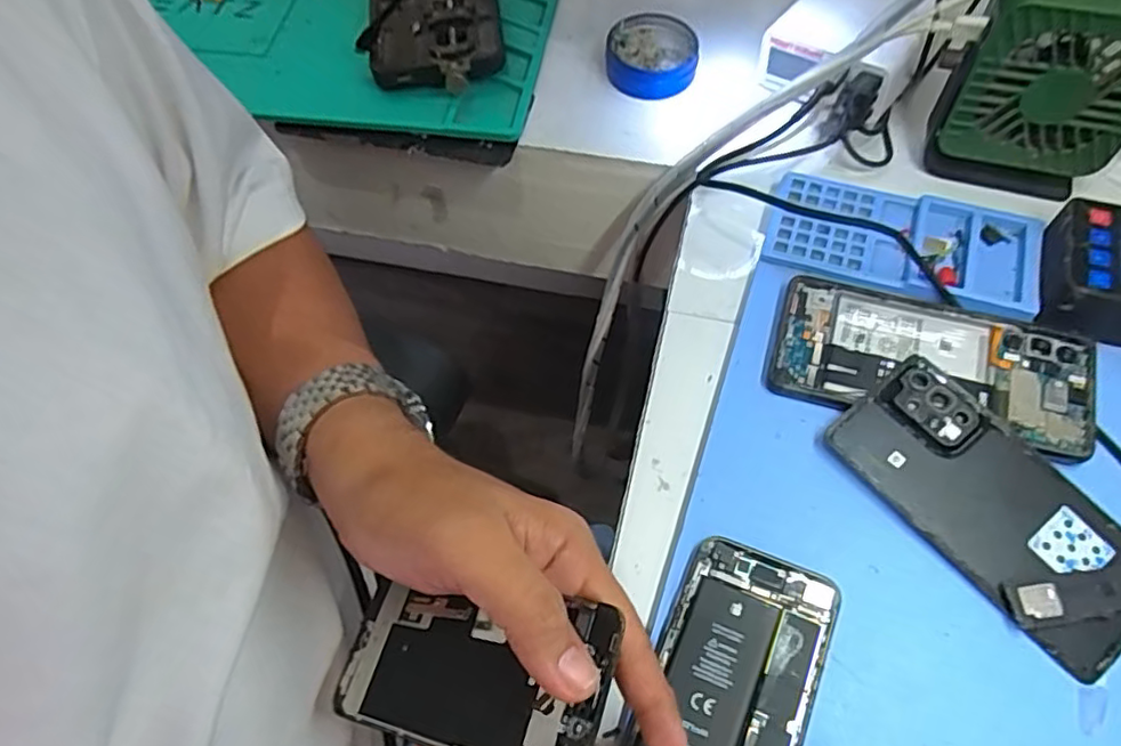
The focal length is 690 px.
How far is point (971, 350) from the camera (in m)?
0.347
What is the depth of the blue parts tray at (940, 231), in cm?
38.8
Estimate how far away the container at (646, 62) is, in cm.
46.6
